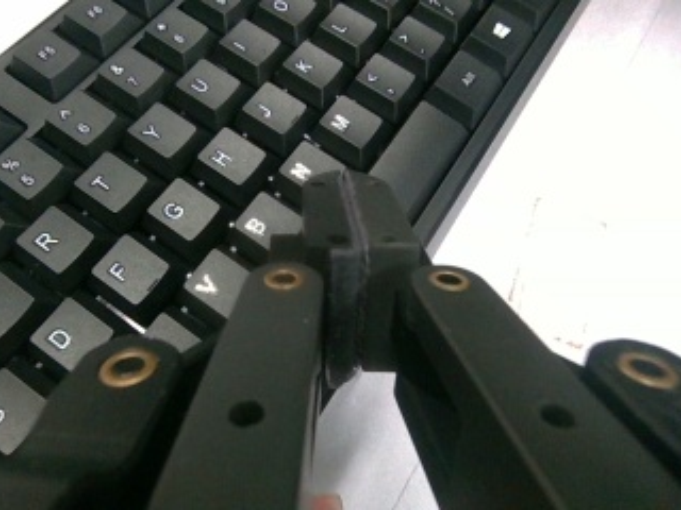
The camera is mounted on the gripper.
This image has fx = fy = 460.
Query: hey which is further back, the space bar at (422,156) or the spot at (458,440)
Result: space bar at (422,156)
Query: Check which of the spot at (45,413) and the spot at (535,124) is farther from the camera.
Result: spot at (535,124)
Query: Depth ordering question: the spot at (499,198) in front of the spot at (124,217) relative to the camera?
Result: No.
